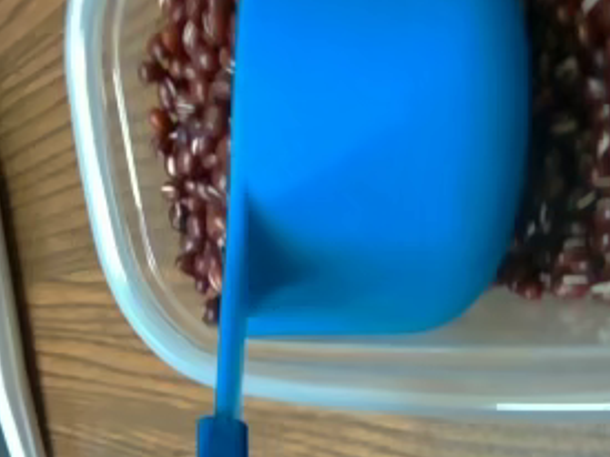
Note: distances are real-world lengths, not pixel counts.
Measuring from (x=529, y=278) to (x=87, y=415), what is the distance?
22.4 cm

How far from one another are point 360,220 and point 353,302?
0.60 inches

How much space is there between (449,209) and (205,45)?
0.079m

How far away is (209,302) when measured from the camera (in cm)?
17.0

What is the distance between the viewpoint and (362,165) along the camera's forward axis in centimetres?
11.2

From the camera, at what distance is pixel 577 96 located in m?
0.142

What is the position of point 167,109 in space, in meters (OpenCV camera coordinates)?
(-0.034, -0.029, 0.177)

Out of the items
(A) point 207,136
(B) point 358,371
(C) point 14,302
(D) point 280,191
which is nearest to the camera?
(D) point 280,191

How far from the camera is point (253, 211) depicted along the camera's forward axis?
0.111 metres

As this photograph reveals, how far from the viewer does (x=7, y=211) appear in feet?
1.063

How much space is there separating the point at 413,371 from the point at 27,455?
0.248m

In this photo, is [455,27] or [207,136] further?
[207,136]

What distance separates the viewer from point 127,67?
17.5cm

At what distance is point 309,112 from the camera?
11.2 cm

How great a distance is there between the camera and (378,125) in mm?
112

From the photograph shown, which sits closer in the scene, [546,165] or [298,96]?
[298,96]

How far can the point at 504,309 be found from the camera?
0.512 ft

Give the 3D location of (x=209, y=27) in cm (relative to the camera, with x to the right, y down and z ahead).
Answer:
(-2.2, -4.5, 16.4)

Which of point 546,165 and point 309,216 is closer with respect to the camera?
point 309,216

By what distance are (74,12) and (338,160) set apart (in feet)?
0.296

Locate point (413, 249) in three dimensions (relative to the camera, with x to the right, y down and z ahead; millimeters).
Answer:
(17, 3, 117)

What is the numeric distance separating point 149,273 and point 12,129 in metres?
0.176

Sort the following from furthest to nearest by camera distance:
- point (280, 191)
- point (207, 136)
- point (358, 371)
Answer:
point (207, 136) > point (358, 371) > point (280, 191)
